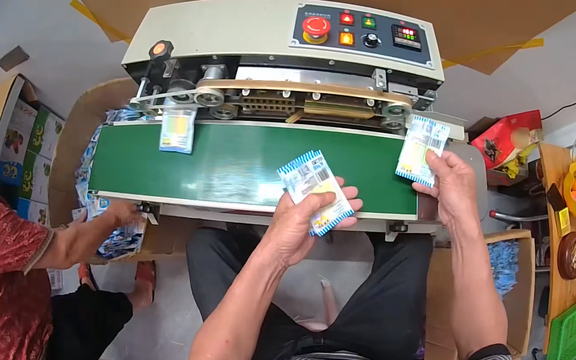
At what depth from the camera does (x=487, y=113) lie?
730 millimetres

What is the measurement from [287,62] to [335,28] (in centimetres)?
9.7

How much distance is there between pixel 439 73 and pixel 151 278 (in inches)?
48.58

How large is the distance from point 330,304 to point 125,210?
717mm

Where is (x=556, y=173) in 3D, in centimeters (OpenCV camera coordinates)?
(92.3, -3.9, 56.4)

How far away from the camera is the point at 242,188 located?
16.84 inches

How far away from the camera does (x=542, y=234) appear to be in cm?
95.3

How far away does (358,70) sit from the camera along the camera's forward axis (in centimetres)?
36.5

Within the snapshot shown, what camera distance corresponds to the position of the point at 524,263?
1.705 ft

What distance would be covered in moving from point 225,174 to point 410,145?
30.5 centimetres

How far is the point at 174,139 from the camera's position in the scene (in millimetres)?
420

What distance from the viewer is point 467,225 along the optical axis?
30.4 cm

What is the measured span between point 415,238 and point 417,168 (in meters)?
0.27

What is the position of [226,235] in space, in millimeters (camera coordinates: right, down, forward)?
(-154, 135, 637)

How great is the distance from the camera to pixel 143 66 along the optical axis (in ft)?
1.33

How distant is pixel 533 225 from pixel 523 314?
2.655 ft

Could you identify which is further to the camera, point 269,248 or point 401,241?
point 401,241

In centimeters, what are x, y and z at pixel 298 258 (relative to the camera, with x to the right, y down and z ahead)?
(1.2, 10.8, 35.9)

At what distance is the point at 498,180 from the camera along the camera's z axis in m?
0.91
